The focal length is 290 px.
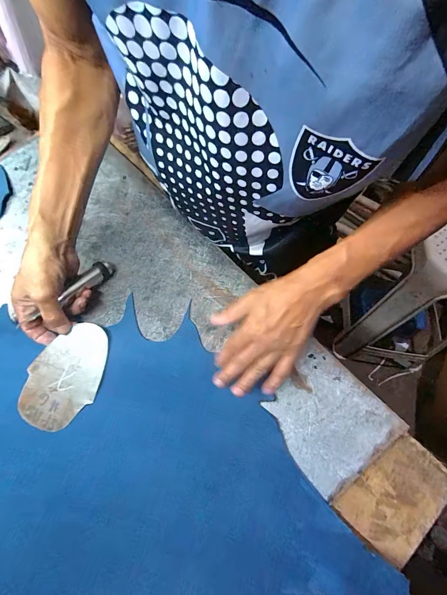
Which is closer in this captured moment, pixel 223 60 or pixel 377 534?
pixel 223 60

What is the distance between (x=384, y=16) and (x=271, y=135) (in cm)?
9.5

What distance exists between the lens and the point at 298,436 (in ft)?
1.130

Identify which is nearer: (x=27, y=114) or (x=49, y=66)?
(x=49, y=66)

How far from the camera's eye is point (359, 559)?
0.280 meters

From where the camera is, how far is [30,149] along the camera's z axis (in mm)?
546

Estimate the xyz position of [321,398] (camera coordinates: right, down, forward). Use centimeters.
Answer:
(12.2, 12.7, 35.9)

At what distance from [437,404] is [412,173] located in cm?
125.2

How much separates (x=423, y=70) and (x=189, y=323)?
33.7 centimetres

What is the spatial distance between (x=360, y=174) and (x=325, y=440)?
0.288m

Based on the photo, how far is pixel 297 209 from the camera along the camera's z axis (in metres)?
0.300

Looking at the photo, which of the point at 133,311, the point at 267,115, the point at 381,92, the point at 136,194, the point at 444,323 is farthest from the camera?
the point at 444,323

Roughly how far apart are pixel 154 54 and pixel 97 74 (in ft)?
0.539

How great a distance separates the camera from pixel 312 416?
0.352m

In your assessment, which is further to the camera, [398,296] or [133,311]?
[398,296]

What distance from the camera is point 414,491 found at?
0.317 m

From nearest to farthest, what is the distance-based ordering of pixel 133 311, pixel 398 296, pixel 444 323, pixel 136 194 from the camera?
pixel 133 311 < pixel 136 194 < pixel 398 296 < pixel 444 323

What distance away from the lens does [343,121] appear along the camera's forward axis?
19.8 centimetres

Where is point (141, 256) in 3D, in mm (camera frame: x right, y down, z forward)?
(-130, -65, 454)

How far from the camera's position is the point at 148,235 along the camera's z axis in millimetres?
467

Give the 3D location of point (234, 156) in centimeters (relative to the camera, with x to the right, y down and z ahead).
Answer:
(0.9, -12.5, 25.4)

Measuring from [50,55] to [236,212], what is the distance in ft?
0.864

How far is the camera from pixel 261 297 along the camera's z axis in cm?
33.5
